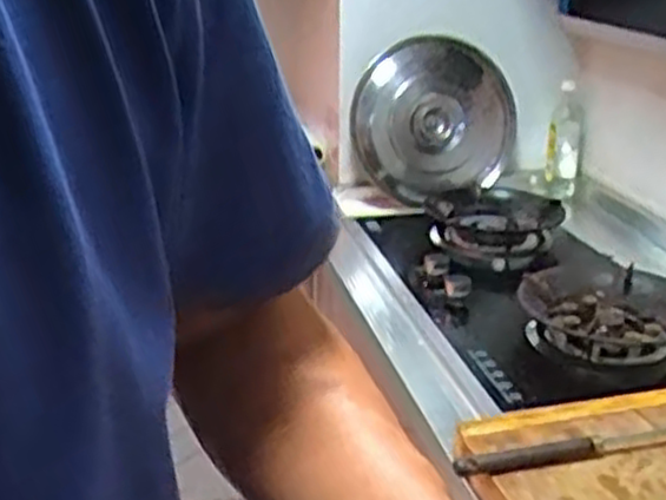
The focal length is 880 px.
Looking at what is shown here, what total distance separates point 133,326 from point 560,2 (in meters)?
1.50

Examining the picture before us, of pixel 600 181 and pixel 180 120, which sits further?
pixel 600 181

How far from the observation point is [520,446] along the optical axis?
2.983 ft

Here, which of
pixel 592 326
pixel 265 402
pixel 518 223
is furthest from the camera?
pixel 518 223

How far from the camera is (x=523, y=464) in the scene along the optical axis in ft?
2.87

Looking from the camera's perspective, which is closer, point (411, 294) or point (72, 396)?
point (72, 396)

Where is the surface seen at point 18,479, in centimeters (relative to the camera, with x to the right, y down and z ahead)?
(-9.1, 6.7, 25.4)

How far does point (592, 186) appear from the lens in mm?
1767

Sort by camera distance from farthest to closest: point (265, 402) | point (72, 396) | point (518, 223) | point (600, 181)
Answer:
point (600, 181), point (518, 223), point (265, 402), point (72, 396)

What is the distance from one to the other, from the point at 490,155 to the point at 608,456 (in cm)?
88.4

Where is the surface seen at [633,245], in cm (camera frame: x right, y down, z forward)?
(54.6, -0.8, 159.6)

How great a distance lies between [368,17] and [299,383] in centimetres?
136.1

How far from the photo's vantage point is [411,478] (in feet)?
1.22

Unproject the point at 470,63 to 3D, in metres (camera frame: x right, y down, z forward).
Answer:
(0.262, -0.355, 1.669)

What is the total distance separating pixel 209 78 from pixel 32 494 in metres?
0.18

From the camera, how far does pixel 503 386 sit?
1049 mm

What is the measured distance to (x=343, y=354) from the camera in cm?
42.4

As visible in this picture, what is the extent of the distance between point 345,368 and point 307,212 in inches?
3.11

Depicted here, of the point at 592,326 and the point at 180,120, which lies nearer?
the point at 180,120

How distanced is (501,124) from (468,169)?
0.413 ft

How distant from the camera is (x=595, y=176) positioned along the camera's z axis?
1.76 meters

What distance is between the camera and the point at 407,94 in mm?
1637

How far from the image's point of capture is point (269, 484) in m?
0.39
